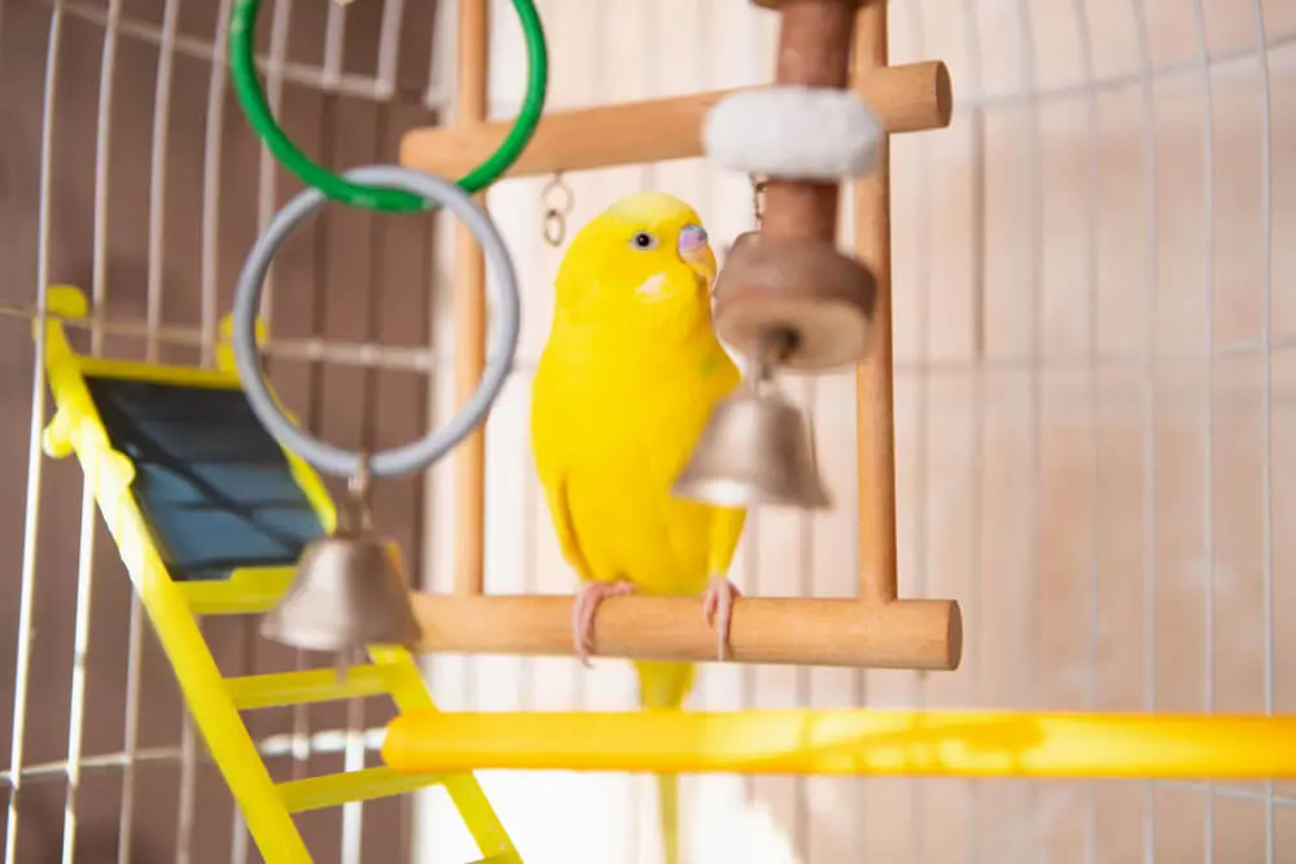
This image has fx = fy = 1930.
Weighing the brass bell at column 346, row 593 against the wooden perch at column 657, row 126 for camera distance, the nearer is the brass bell.
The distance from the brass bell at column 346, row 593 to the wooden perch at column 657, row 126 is 20.9cm.
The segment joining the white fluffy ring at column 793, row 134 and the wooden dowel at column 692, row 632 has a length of 21.0cm.
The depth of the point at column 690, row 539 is 56.3cm.
